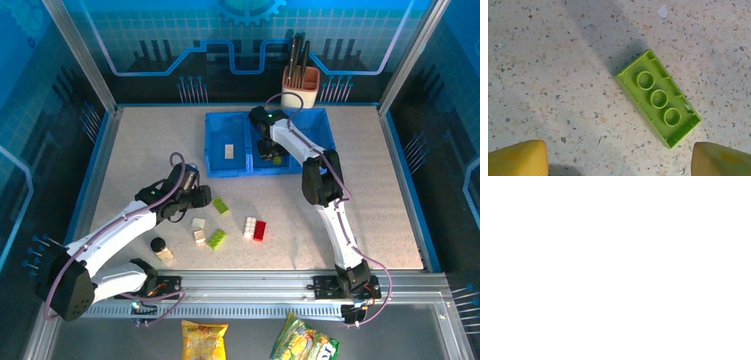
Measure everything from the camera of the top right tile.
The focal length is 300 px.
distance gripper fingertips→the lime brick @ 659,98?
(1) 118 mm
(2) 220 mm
(1)

